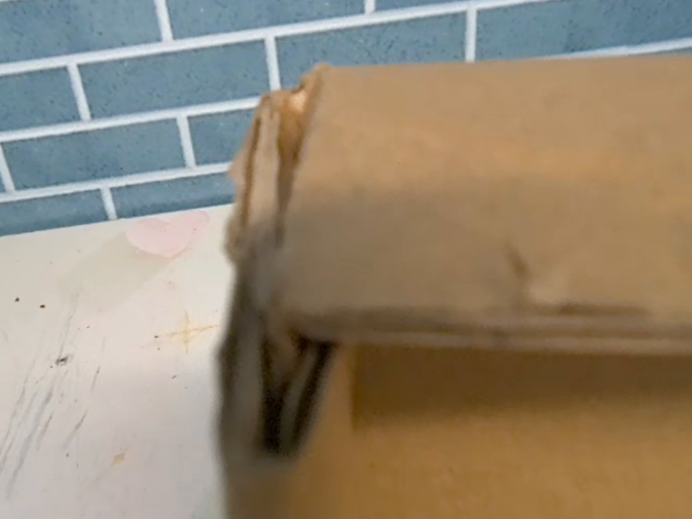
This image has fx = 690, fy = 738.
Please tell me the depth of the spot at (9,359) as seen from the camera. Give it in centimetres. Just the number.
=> 32.2
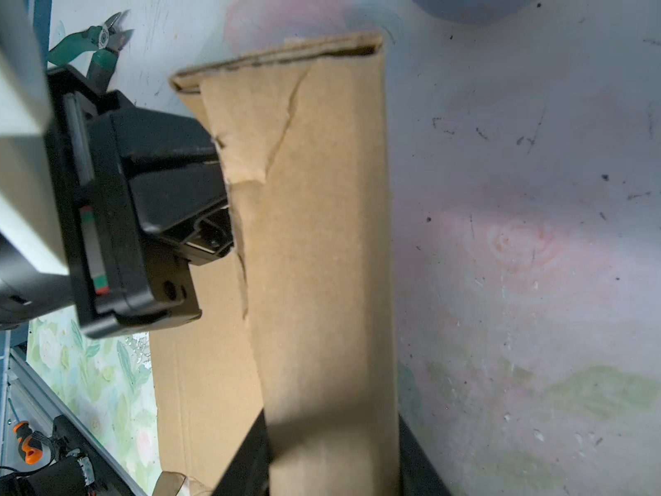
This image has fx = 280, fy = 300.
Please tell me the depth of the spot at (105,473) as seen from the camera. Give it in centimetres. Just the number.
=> 37.2
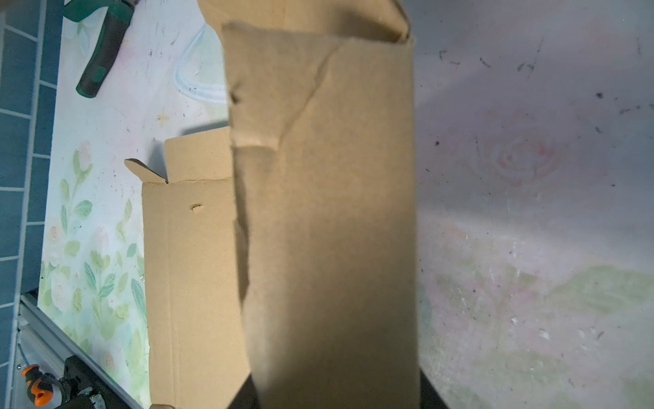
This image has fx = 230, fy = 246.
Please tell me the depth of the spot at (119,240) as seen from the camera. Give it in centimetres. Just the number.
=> 33.8
